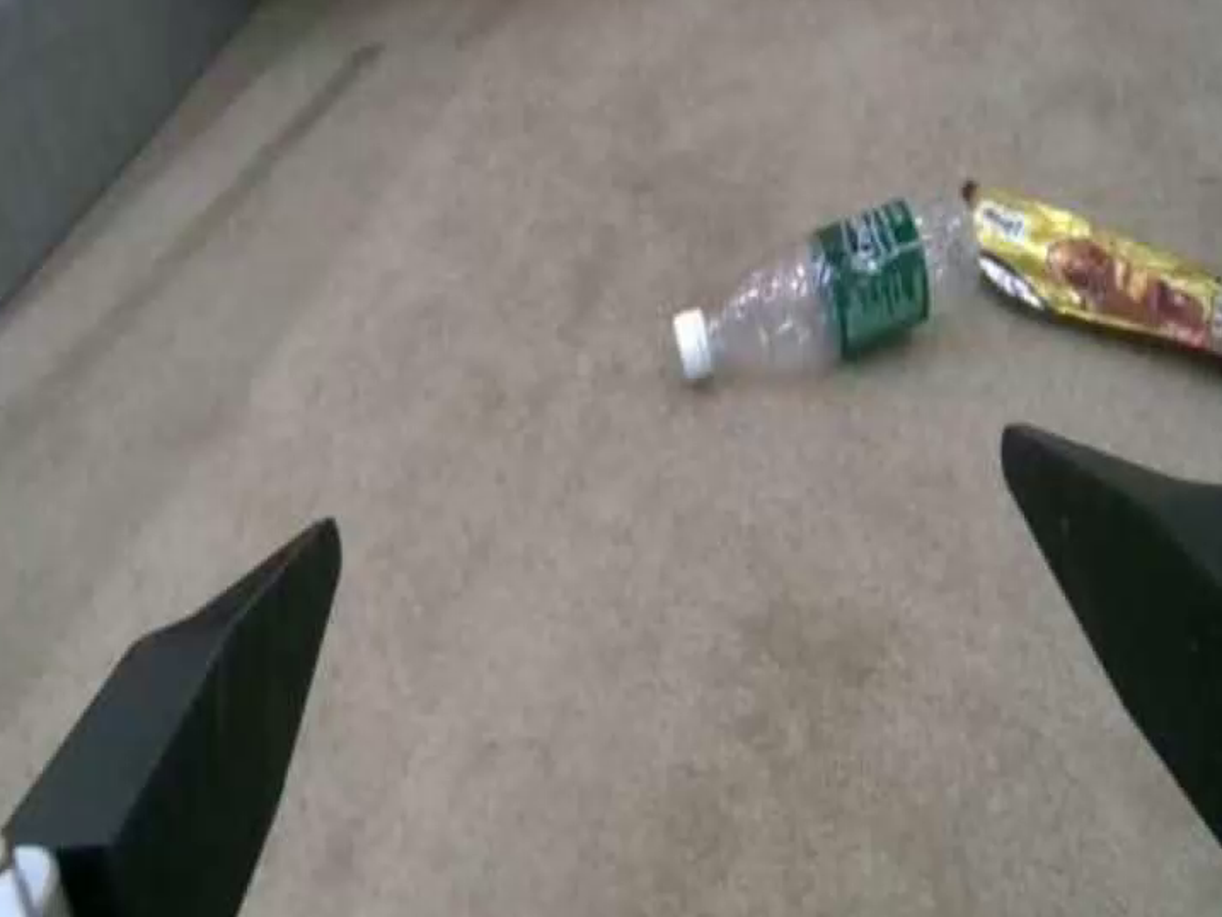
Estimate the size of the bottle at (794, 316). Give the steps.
Real span ~ 18.1 cm
Edge pixels: (686, 374), (971, 223)
Apparent span = sqrt((971 - 686)**2 + (374 - 223)**2) = 323 px
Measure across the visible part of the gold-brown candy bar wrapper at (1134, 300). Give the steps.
Real span ~ 5.0 cm
Edge pixels: (1123, 331), (1154, 249)
Apparent span = sqrt((1154 - 1123)**2 + (331 - 249)**2) = 88 px
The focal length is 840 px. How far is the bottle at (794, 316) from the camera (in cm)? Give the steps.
Distance = focal length * real span / apparent span = 840 * 18.1 / 323 = 47.1 cm
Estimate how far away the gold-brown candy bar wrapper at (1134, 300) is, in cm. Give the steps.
Distance = focal length * real span / apparent span = 840 * 5.0 / 88 = 47.7 cm
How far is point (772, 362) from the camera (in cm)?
49.8
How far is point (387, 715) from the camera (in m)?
0.410
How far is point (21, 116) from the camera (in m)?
0.779
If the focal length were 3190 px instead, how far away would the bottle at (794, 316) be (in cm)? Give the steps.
Distance = focal length * real span / apparent span = 3190 * 18.1 / 323 = 178.8 cm
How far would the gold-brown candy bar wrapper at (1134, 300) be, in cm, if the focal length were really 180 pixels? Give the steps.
Distance = focal length * real span / apparent span = 180 * 5.0 / 88 = 10.2 cm
